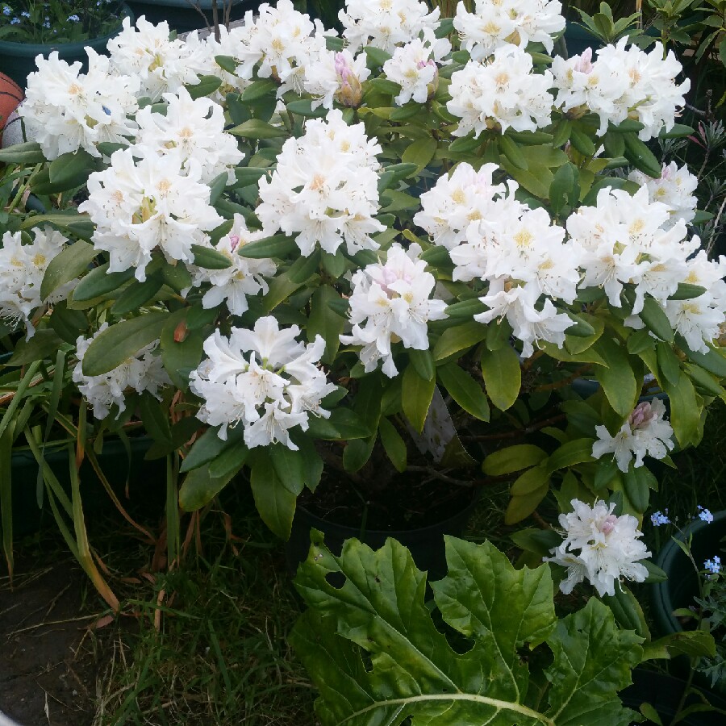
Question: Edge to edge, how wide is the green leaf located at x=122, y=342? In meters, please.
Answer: 0.04 m

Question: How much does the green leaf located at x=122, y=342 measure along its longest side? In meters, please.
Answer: 0.12 m

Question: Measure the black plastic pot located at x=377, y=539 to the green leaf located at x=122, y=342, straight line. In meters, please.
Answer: 0.48 m

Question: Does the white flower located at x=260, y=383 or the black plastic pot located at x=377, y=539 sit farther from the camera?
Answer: the black plastic pot

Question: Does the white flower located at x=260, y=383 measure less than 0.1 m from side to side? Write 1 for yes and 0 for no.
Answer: 0

